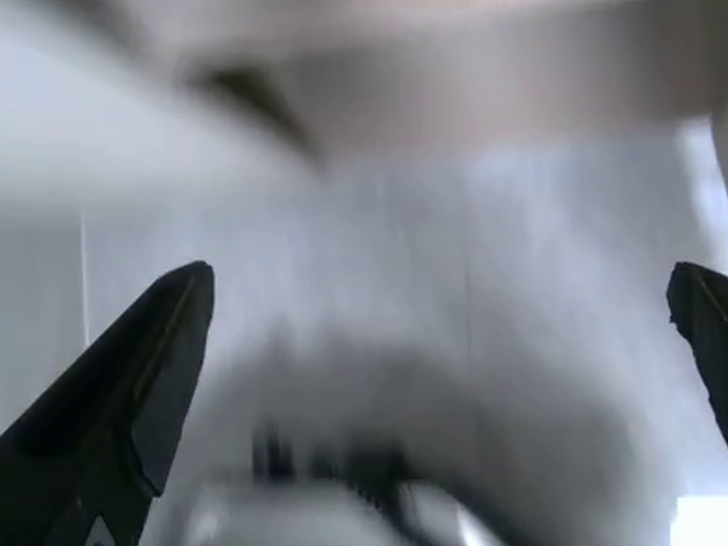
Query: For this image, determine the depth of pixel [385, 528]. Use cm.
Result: I'd estimate 48 centimeters.
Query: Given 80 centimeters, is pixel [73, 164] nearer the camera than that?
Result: yes
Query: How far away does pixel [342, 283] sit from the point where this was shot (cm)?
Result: It's about 77 centimeters away.
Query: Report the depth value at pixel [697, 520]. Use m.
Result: About 0.62 meters.
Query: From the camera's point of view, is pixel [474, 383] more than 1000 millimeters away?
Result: no
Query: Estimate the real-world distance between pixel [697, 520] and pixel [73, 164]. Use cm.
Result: Looks like 70 centimeters.
